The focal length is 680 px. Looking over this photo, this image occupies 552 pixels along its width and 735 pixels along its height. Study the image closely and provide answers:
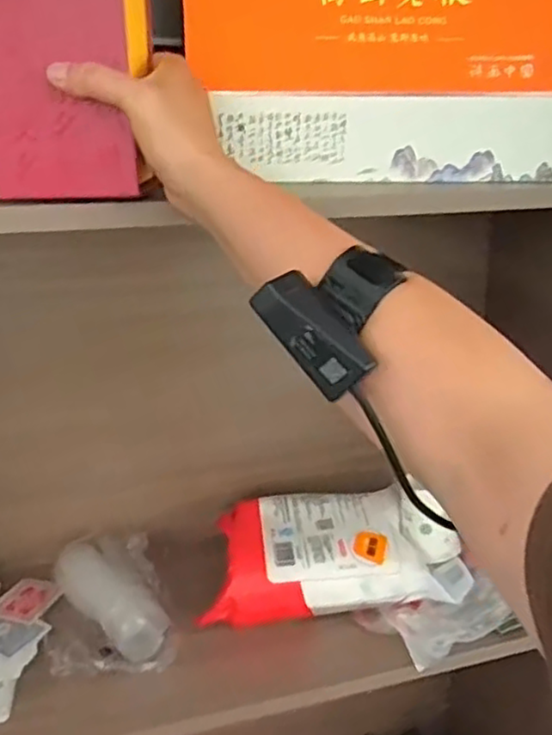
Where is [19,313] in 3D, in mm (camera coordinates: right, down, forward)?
(-285, -62, 749)

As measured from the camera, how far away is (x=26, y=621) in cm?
73.3

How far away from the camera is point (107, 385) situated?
0.82 metres

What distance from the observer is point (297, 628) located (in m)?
0.76

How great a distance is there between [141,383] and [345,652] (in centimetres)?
37.7

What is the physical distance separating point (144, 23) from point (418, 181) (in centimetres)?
25.9

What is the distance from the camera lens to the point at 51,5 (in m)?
0.41

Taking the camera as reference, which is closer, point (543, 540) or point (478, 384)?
point (543, 540)

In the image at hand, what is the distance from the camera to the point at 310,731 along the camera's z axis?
112.2 cm

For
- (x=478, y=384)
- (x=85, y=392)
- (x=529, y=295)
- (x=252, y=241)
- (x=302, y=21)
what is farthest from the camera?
(x=85, y=392)

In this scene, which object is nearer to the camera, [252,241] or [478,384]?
[478,384]

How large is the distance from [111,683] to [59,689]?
0.05 meters

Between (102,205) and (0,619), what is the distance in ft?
1.62

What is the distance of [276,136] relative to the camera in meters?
0.56

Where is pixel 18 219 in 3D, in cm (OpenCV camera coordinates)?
(-17.8, -10.3, 46.0)

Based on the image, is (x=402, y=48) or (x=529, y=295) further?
(x=529, y=295)

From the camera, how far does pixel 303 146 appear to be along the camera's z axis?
56.4 cm

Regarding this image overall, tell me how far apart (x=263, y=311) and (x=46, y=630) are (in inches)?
20.54

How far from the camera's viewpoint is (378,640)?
75.0cm

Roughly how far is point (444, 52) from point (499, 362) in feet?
1.04

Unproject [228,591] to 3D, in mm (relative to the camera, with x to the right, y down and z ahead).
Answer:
(-49, 229, 726)

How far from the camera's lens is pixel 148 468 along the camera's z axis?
860mm

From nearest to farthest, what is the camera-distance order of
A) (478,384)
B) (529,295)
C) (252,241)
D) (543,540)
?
(543,540)
(478,384)
(252,241)
(529,295)
